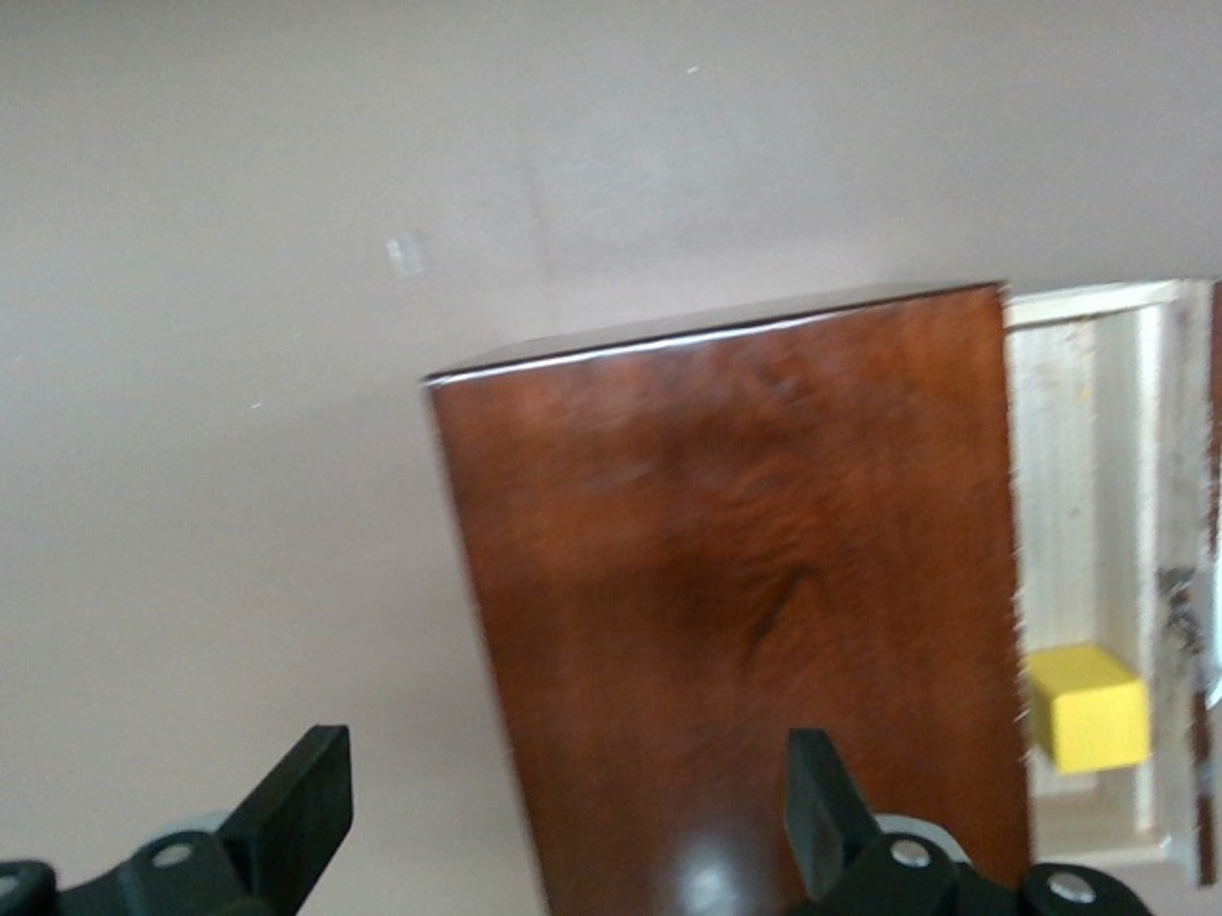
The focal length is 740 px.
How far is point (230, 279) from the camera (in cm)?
52.9
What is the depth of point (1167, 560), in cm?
40.1
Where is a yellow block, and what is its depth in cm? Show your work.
Position in the image: (1089, 701)
Opposite edges: (1084, 645), (1093, 770)
Span in the image = √((1093 − 1084)² + (770 − 645)²) = 125 px
Actual span ≈ 7.8 cm
Distance = focal length × actual span / span in the image = 740 × 7.8 / 125 = 46.2 cm
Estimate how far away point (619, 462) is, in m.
0.34
